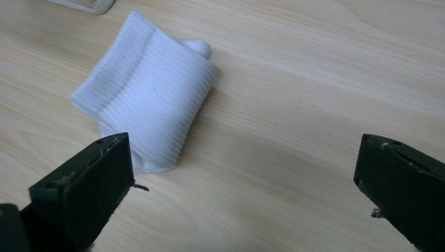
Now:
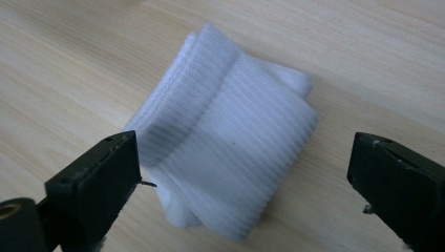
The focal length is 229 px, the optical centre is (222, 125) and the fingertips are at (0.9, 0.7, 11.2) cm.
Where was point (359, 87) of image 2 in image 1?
[253, 55]
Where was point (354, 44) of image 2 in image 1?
[246, 28]
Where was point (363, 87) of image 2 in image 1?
[256, 55]
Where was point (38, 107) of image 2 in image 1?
[18, 99]
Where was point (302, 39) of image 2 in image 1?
[211, 28]
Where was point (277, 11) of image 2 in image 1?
[194, 12]
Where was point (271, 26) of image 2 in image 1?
[191, 22]
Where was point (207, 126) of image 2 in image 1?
[137, 80]
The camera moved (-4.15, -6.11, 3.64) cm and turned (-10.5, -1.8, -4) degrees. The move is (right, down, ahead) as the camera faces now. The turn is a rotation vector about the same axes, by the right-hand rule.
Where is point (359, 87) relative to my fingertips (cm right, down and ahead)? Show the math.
Match in image 1: (253, 55)
Lens distortion: small
With the camera's turn undone = (253, 55) rotated by (10.5, 1.8, 4) degrees = (270, 8)
Parallax in x = 270 - 359 = -89 px
Pixels from centre = 270 - 222 = 48 px
Depth = (focal length * move right - pixels from centre * move ahead) / parallax = (229 * (-4.15) - 48 * 3.64) / (-89) = (-950.35 - 174.72) / (-89) = -1125.07 / (-89) = 12.6 cm
Right of the camera = (x - centre x) * depth / focal length = (359 - 222) * 12.6 / 229 = 7.5 cm
Down from the camera = (y - centre y) * depth / focal length = (87 - 125) * 12.6 / 229 = -2.1 cm
From the fingertips = (right, down, depth) - fingertips = (7.5, -2.1, 12.6) - (0.9, 0.7, 11.2) = (6.6, -2.8, 1.4) cm
Between the fingers? no
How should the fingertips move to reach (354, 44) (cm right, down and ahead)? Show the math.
Match in image 1: (246, 28)
Lens distortion: small
With the camera's turn undone = (246, 28) rotated by (10.5, 1.8, 4) degrees = (265, -24)
Parallax in x = 265 - 354 = -89 px
Pixels from centre = 265 - 222 = 43 px
Depth = (focal length * move right - pixels from centre * move ahead) / parallax = (229 * (-4.15) - 43 * 3.64) / (-89) = (-950.35 - 156.52) / (-89) = -1106.87 / (-89) = 12.4 cm
Right of the camera = (x - centre x) * depth / focal length = (354 - 222) * 12.4 / 229 = 7.1 cm
Down from the camera = (y - centre y) * depth / focal length = (44 - 125) * 12.4 / 229 = -4.4 cm
From the fingertips = (right, down, depth) - fingertips = (7.1, -4.4, 12.4) - (0.9, 0.7, 11.2) = (6.2, -5.1, 1.2) cm
Between the fingers? no
